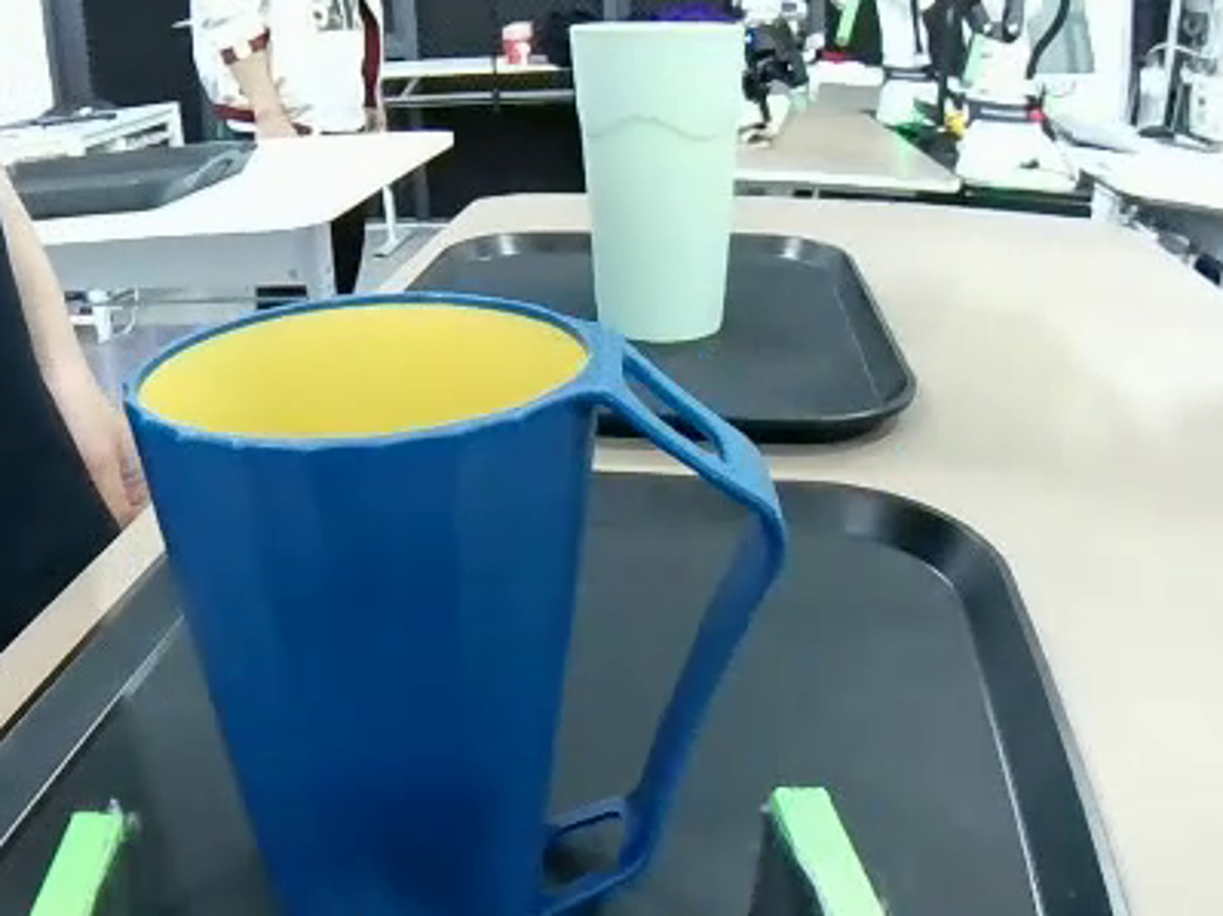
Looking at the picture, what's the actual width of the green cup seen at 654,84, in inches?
2.8 inches
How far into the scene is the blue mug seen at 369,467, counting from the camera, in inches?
5.7 inches
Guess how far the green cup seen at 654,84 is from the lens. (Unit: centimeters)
48.7 centimeters
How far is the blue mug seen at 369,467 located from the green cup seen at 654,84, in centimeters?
40.8 centimeters
